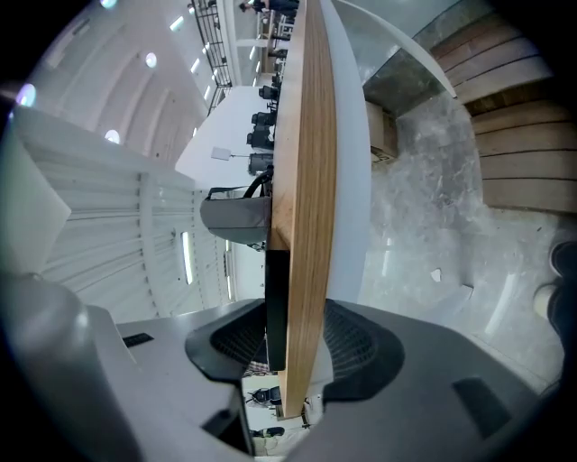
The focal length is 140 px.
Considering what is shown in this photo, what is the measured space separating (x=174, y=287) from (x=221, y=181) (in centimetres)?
268.6

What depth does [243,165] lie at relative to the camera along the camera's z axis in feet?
10.147

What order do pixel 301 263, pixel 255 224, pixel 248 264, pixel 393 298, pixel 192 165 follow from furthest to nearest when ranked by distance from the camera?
1. pixel 248 264
2. pixel 192 165
3. pixel 393 298
4. pixel 255 224
5. pixel 301 263

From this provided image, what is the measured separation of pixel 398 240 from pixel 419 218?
186mm

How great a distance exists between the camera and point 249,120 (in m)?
3.114

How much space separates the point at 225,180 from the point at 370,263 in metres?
3.407

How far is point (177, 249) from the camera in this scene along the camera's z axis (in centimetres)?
252.9

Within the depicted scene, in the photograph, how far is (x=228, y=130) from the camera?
3022mm

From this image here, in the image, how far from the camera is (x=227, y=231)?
47.7cm

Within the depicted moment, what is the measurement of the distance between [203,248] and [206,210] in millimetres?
4249

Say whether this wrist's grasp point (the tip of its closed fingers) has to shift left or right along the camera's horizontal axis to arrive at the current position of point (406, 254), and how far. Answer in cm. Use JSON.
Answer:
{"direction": "right", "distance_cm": 64.1}

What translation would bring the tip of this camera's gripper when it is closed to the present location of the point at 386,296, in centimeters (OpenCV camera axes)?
(60.2, 35.4, 61.5)

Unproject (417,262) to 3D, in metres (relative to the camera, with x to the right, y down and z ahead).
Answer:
(0.647, 0.153, 0.549)

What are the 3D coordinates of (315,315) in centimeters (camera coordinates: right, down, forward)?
(1.6, 6.1, 9.1)

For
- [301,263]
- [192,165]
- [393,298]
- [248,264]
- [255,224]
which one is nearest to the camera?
[301,263]

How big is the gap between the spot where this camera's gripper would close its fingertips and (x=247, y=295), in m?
7.066

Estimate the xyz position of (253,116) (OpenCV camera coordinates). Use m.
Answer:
(-1.114, -3.307, 3.123)

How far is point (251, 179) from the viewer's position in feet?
10.327

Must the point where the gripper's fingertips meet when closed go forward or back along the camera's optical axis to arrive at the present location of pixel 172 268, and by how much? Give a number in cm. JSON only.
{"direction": "forward", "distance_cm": 222.3}

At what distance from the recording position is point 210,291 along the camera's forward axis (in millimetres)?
4116

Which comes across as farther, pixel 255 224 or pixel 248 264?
pixel 248 264

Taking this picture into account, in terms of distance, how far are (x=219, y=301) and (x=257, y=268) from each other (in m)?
2.214

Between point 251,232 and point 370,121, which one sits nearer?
point 251,232

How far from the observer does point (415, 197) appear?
581 millimetres

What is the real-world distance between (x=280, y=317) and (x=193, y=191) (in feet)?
13.843

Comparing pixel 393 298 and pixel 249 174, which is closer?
pixel 393 298

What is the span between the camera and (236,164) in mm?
3059
